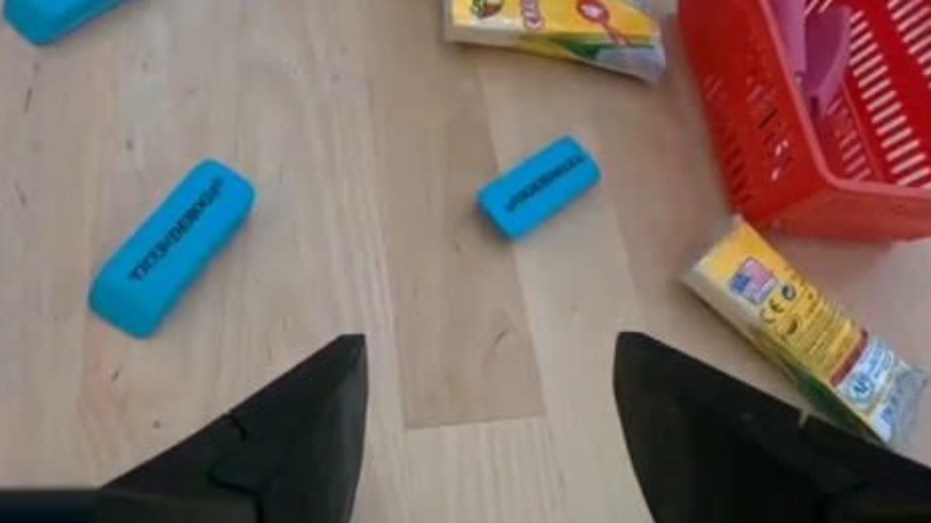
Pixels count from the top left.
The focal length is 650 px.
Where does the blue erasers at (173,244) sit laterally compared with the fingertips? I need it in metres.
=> Probably 0.089 metres to the left.
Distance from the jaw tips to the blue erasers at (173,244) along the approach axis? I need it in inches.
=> 3.6 inches more.
